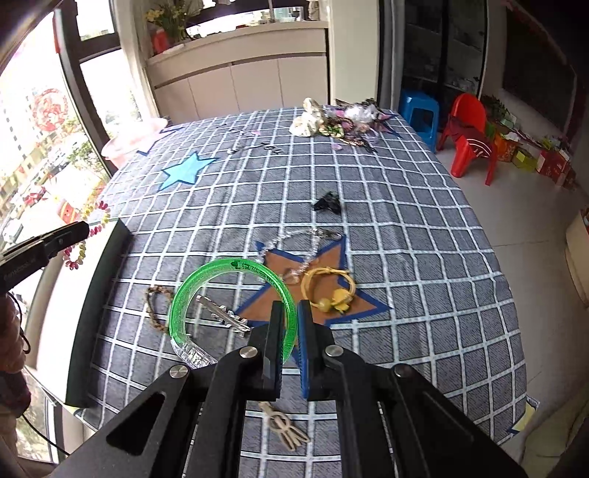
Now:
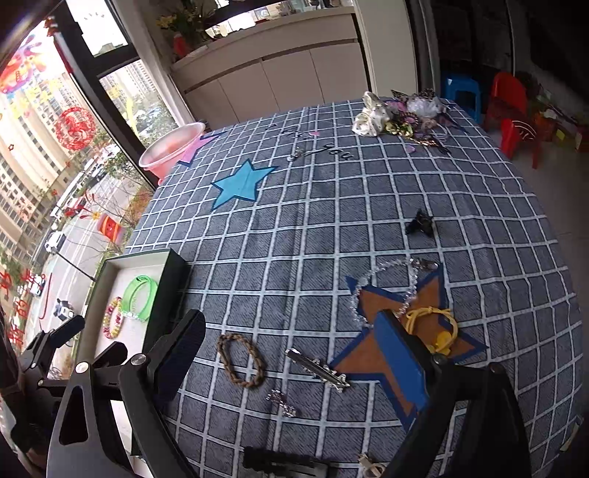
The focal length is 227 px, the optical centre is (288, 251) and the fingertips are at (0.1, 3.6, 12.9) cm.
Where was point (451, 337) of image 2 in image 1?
[349, 294]
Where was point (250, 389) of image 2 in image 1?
[168, 334]
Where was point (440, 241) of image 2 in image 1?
[346, 218]
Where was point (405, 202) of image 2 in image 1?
[319, 187]
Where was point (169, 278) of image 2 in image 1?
[114, 242]
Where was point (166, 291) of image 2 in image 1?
[110, 252]
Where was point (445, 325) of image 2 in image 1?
[343, 284]
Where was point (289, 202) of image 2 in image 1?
[221, 185]
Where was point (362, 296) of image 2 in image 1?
[267, 256]
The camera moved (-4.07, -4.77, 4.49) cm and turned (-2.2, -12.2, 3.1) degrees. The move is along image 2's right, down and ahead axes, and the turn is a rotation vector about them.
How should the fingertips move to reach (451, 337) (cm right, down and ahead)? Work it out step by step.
Match in image 1: (349, 294)
Lens distortion: too large to triangulate
Depth ≈ 15.2 cm
Right of the camera ≈ 14.5 cm
Down from the camera ≈ 7.7 cm
From the fingertips = (right, down, depth) - fingertips = (14.5, 7.7, 15.2) - (0.1, 3.6, 12.9) = (14.4, 4.1, 2.3) cm
Between the fingers? no
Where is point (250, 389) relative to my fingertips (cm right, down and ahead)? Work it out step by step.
Match in image 1: (168, 334)
Lens distortion: too large to triangulate
Depth ≈ 18.8 cm
Right of the camera ≈ -3.6 cm
Down from the camera ≈ 13.4 cm
From the fingertips = (right, down, depth) - fingertips = (-3.6, 13.4, 18.8) - (0.1, 3.6, 12.9) = (-3.7, 9.8, 5.9) cm
Between the fingers? no
